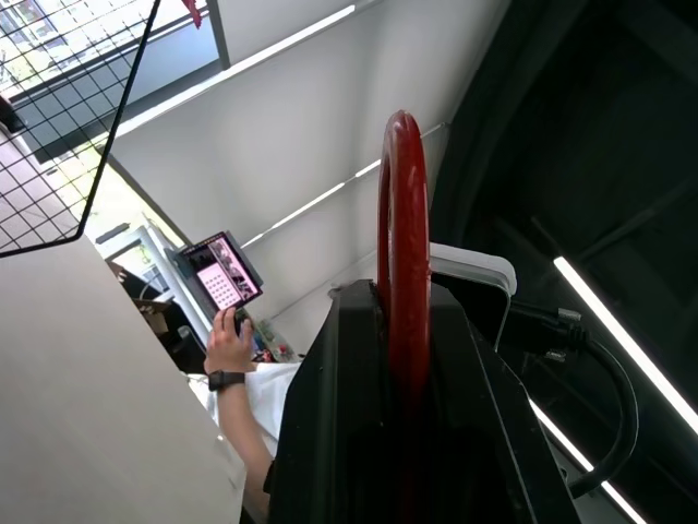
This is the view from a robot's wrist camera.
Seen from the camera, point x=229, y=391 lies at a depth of 873 millimetres.
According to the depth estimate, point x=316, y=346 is 71 millimetres from the camera.
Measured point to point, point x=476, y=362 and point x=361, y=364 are 17 millimetres apart.
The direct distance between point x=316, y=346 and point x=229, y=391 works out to 874 millimetres.
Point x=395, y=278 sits 66 millimetres from the camera.
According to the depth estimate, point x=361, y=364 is 63 millimetres from the camera.
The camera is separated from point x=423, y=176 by 69 millimetres.
